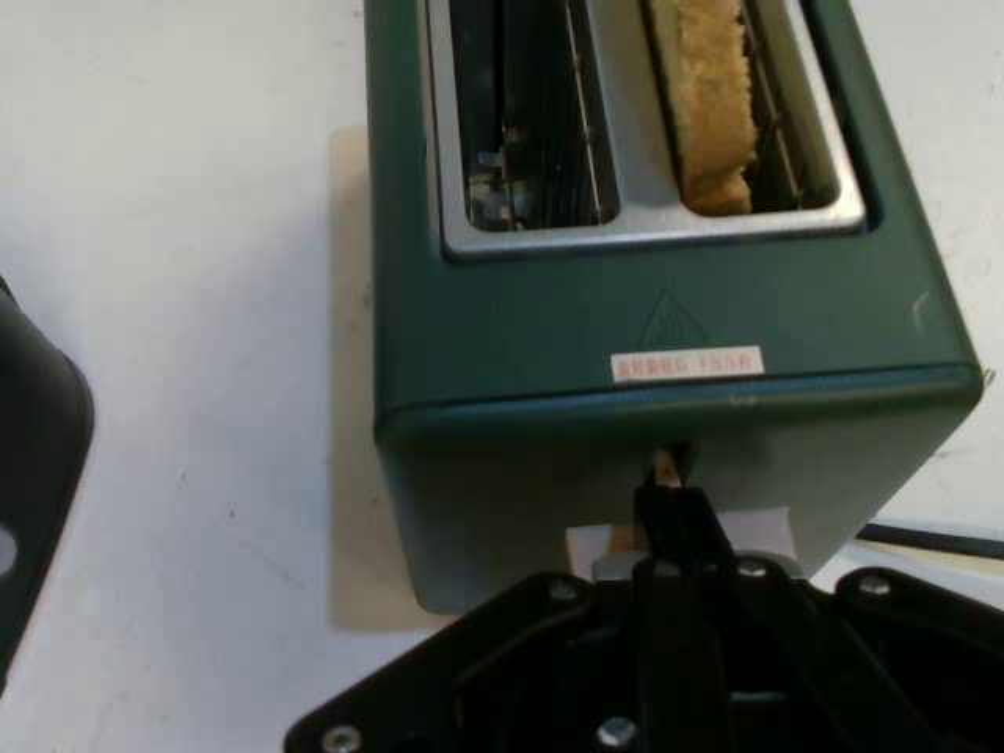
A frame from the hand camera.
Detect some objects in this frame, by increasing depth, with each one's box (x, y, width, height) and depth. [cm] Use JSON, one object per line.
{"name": "green toaster", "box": [366, 0, 618, 613], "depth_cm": 20.2}
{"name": "bread slice", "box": [648, 0, 108, 216], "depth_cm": 20.5}

